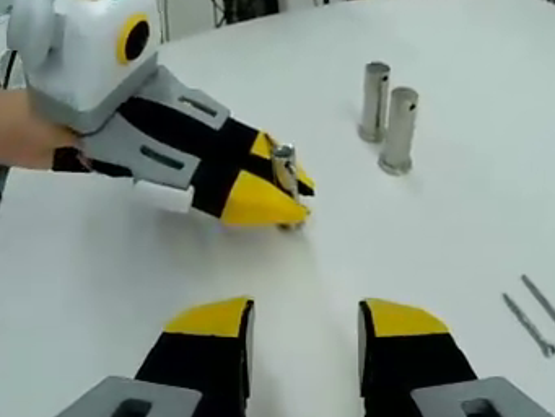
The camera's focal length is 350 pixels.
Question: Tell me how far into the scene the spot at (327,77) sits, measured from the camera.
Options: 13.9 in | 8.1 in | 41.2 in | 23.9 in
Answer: 13.9 in

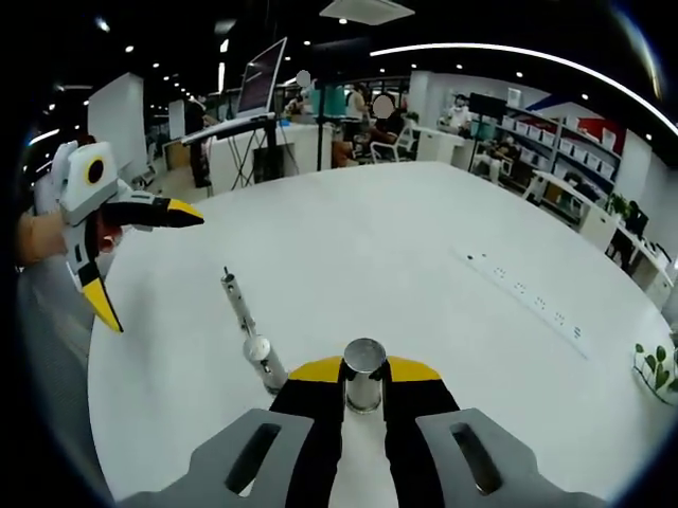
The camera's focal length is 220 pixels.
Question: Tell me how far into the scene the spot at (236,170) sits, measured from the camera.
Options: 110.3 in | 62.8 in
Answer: 62.8 in

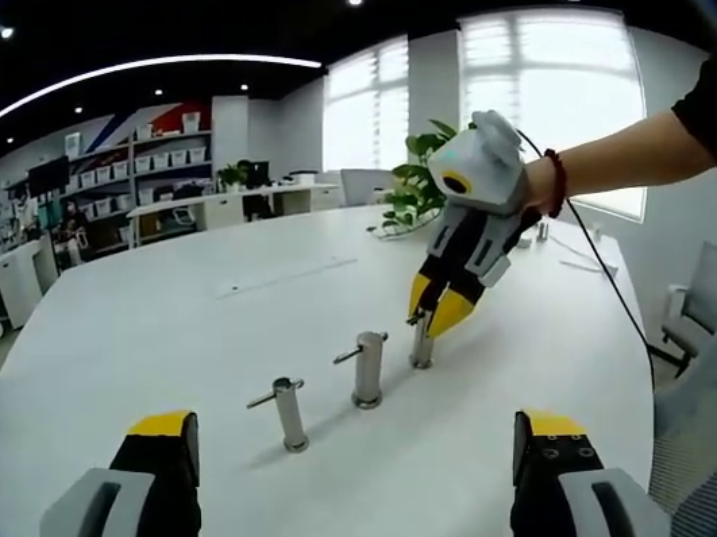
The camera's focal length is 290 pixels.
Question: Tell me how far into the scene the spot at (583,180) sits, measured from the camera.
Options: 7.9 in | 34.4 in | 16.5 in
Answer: 7.9 in

